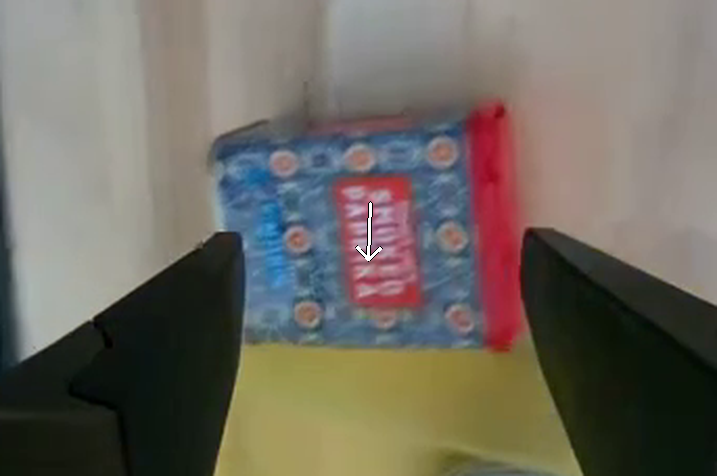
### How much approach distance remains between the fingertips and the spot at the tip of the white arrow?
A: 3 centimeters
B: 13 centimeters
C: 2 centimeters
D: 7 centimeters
D

